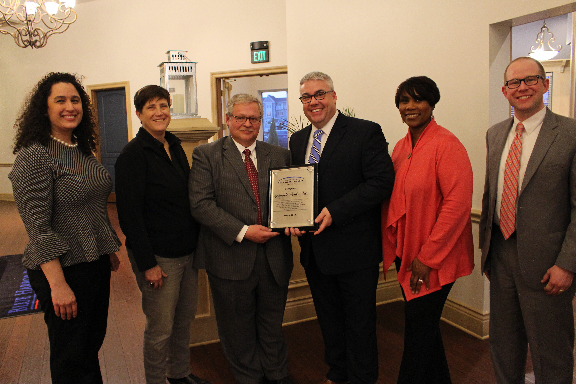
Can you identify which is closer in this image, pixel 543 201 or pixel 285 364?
pixel 543 201

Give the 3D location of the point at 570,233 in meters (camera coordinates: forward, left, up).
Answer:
(1.52, -1.07, -0.16)

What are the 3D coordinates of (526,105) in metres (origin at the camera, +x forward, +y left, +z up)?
(1.61, -0.96, 0.35)

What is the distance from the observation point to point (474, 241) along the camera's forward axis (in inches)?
105

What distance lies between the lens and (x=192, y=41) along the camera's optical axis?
6.59 m

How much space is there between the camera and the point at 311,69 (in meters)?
3.93

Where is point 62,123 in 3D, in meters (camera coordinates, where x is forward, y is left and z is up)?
(1.56, 0.88, 0.27)

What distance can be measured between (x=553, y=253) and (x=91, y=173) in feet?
6.14

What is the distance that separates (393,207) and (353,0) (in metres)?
2.37

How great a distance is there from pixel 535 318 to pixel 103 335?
182cm

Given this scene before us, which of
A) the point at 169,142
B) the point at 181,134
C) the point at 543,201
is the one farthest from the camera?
the point at 181,134

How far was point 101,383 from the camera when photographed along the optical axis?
5.82 ft

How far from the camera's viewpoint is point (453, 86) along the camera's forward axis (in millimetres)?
2695

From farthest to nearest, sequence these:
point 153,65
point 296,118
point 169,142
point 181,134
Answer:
point 153,65 → point 296,118 → point 181,134 → point 169,142

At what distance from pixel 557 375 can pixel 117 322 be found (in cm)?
285

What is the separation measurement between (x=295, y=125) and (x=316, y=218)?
8.66ft

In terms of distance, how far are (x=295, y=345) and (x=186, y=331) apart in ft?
2.82

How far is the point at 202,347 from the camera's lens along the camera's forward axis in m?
2.67

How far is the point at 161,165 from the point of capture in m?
1.86

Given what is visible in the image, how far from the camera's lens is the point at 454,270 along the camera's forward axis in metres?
1.75

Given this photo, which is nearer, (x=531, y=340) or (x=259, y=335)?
(x=531, y=340)

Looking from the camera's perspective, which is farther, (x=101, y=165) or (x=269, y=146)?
(x=269, y=146)

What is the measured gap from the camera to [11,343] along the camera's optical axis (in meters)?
2.79
